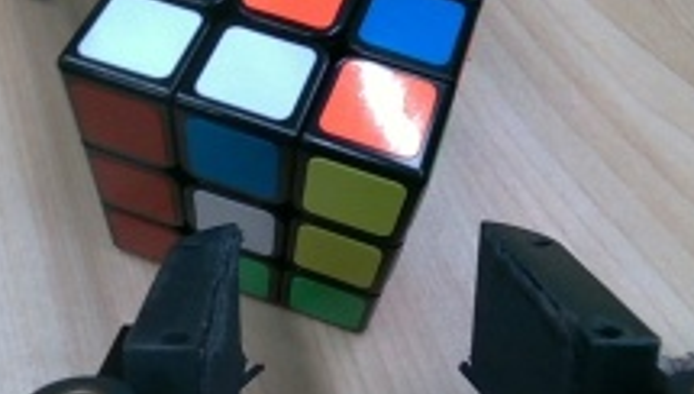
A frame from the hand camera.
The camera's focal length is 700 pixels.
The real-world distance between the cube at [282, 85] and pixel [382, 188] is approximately 17 mm.
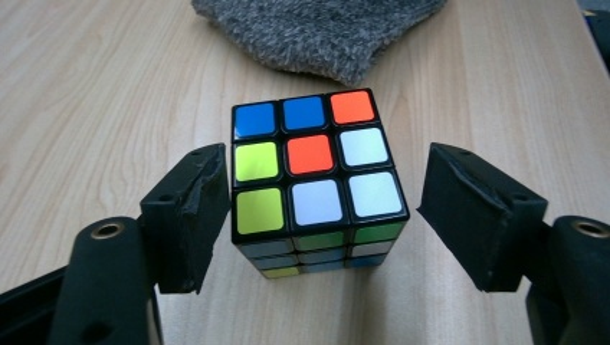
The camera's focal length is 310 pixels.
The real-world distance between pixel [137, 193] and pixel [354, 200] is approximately 135 mm.
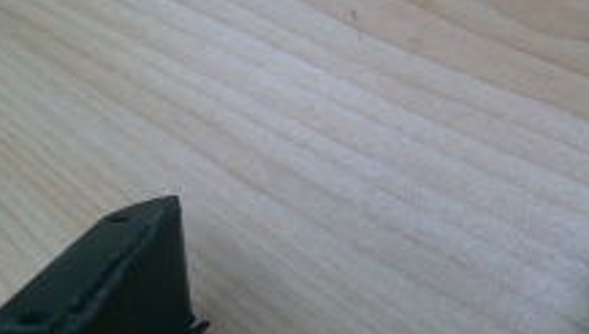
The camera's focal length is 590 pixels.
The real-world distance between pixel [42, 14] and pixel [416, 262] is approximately 105 mm.
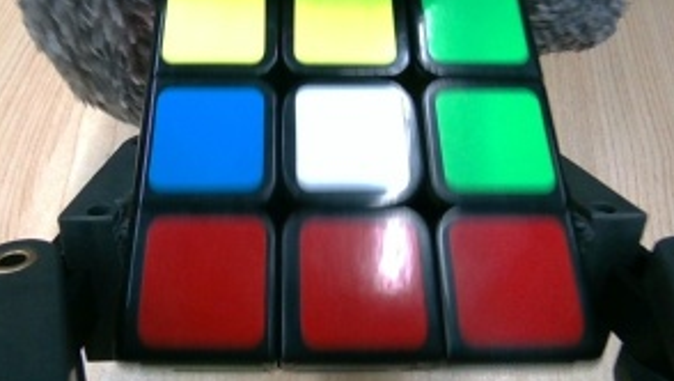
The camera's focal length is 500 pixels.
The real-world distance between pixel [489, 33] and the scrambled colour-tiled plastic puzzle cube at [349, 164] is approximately 34 mm.
